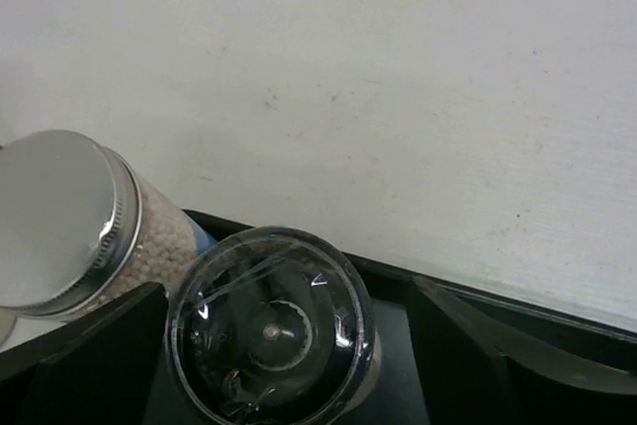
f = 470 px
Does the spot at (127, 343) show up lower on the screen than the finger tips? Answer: yes
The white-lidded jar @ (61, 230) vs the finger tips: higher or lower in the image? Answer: higher
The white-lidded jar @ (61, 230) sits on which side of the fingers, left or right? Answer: left
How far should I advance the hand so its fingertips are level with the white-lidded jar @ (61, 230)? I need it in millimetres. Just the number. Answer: 6
